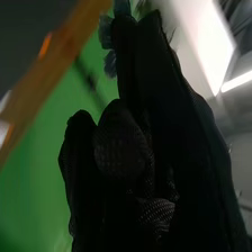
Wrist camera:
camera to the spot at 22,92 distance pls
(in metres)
It's roughly 0.259 metres from the lens.
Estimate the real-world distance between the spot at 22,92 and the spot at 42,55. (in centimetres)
That's roughly 6.0 centimetres.
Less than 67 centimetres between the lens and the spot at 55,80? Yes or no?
Yes.
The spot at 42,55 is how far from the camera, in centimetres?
It's about 25.4 centimetres away.
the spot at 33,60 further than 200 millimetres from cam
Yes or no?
Yes.
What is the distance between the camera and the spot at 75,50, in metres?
That's 0.374 metres.
